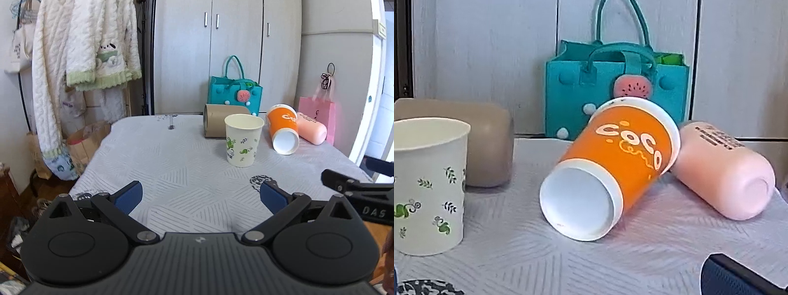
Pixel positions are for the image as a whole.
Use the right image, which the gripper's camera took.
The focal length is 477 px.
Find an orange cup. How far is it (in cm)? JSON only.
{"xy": [609, 178], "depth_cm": 31.4}
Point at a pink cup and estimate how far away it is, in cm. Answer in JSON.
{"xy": [723, 178], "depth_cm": 35.5}
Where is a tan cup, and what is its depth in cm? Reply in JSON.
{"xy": [488, 149], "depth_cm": 38.7}
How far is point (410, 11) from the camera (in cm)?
106.9
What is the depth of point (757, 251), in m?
0.322
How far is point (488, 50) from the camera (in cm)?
108.6
